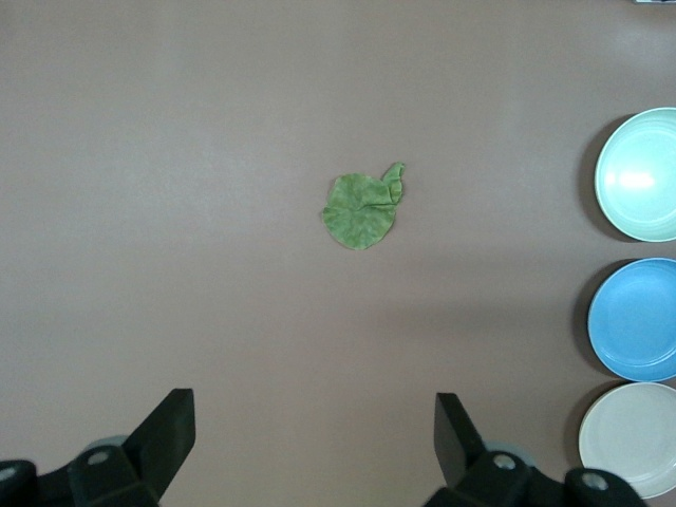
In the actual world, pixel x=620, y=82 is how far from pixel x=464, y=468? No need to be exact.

about 72 cm

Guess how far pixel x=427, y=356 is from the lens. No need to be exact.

about 66 cm

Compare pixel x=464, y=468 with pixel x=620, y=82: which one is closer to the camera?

pixel x=464, y=468

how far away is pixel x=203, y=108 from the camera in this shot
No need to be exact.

about 61 cm

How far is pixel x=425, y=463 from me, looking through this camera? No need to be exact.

about 67 cm

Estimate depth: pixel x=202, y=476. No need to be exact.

about 67 cm

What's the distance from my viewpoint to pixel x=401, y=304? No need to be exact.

about 65 cm

